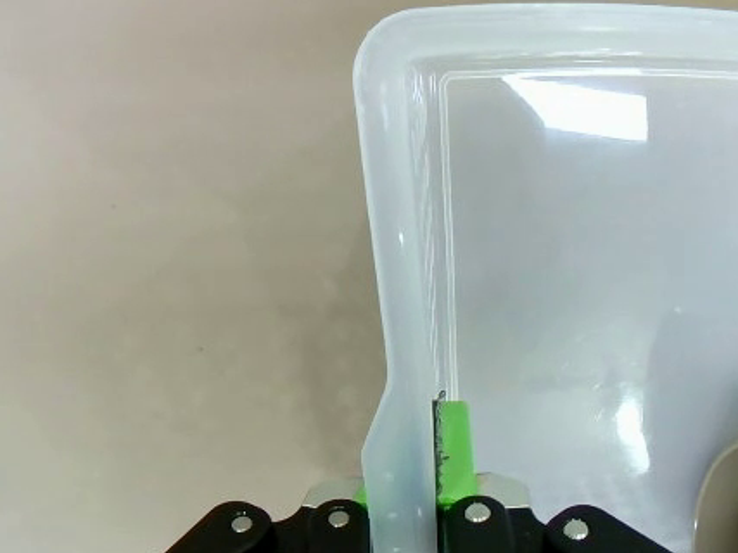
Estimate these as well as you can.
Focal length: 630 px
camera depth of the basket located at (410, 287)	14.0cm.
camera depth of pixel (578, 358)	18.3cm.
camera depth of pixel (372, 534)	11.0cm.
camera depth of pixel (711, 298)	17.1cm.
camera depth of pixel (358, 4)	15.3cm.
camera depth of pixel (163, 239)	18.3cm.
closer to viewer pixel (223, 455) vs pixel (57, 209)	Pixel (57, 209).
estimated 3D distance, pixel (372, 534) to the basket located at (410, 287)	5.5cm.
